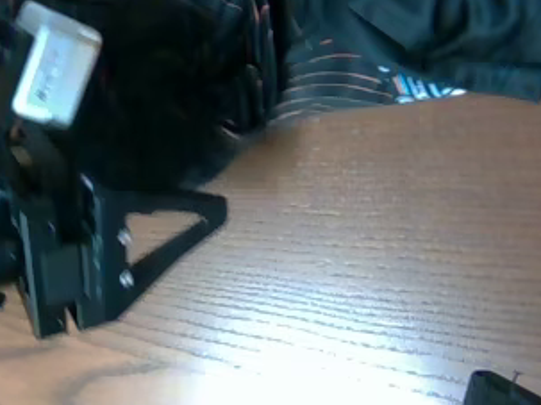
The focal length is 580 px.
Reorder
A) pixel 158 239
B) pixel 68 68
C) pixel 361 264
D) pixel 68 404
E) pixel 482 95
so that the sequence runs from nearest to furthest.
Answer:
1. pixel 68 68
2. pixel 482 95
3. pixel 361 264
4. pixel 158 239
5. pixel 68 404

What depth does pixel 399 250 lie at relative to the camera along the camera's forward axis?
12.43 inches

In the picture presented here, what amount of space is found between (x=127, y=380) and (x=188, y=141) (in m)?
0.168

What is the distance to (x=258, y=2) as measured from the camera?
31.9 cm

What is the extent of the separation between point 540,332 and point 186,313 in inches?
7.41

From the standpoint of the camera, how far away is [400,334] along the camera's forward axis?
0.318 metres

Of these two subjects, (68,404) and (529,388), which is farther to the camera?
(68,404)

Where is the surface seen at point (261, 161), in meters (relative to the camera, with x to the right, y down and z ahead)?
(-0.006, -0.024, 0.337)

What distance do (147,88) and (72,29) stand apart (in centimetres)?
11.5

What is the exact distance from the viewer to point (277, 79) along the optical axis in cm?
32.5

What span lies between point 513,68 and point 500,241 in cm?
8.2

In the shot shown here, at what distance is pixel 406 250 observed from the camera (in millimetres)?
315

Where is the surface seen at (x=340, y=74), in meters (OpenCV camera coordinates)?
(0.035, -0.067, 0.313)

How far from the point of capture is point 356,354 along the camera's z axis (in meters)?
0.326

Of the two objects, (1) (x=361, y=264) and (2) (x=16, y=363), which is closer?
(1) (x=361, y=264)

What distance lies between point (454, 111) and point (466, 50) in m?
0.030

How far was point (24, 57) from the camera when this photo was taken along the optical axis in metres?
0.206

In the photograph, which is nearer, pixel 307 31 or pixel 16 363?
pixel 307 31

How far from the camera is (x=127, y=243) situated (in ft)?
0.773

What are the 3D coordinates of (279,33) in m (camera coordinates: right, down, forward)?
(0.004, -0.092, 0.322)

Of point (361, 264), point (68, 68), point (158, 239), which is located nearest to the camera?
point (68, 68)

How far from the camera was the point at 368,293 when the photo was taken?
1.056 feet

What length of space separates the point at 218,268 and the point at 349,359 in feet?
0.294
